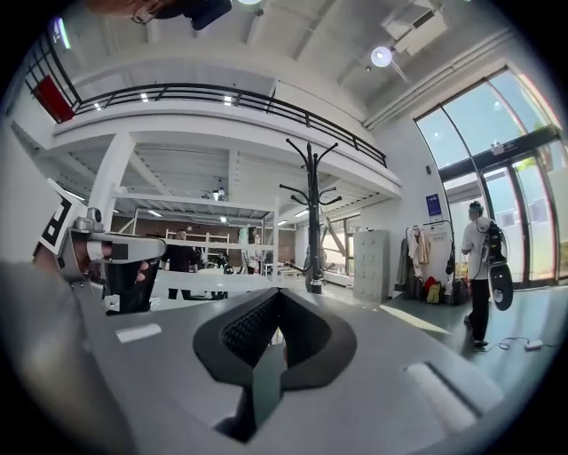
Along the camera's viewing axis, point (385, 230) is 9.1 ft out.
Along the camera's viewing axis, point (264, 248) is 4.4 ft out.
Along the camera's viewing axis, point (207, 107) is 3.8 ft out.
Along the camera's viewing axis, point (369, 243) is 9.6 ft out.
